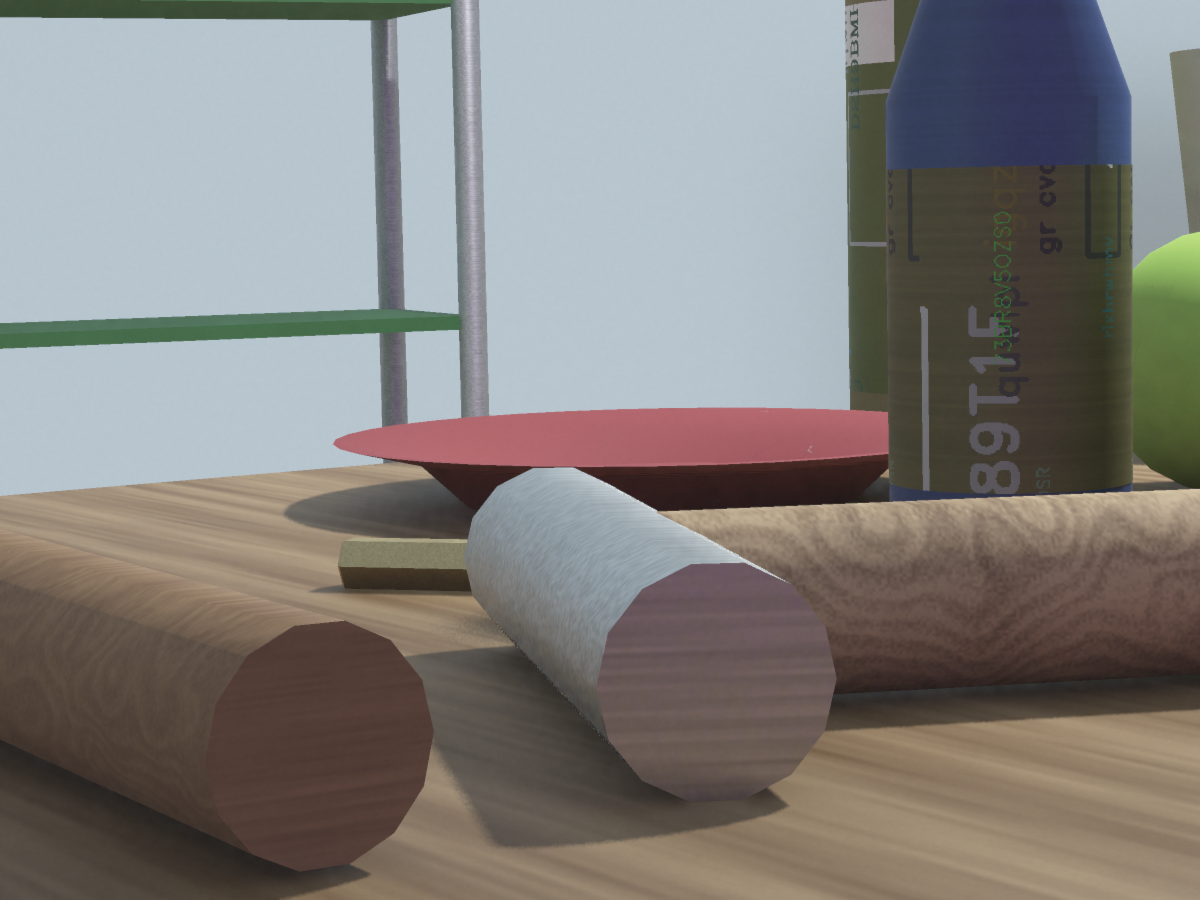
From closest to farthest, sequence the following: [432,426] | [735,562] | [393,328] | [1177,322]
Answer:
[735,562], [1177,322], [432,426], [393,328]

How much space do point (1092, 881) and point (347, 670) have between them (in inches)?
2.96

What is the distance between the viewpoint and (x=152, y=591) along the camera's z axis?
0.289 metres

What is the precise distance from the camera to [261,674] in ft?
0.852

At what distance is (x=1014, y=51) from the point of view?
0.450 metres

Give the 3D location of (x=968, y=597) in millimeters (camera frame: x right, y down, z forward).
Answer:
(47, 19, 343)

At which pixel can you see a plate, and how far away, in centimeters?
(653, 447), 63.6 centimeters

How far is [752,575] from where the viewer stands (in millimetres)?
293

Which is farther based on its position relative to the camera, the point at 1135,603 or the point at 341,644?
the point at 1135,603

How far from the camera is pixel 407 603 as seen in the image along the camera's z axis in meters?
0.445

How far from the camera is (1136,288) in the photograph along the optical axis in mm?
567

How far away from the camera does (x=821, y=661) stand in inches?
11.64

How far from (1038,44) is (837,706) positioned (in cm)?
15.0

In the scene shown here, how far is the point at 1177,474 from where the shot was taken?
0.568 meters

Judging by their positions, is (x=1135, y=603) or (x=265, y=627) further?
(x=1135, y=603)

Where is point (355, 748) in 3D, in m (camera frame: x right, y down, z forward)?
(-0.024, 0.030, 0.266)

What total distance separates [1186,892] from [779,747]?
0.184 ft

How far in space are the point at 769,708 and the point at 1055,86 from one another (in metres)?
0.187
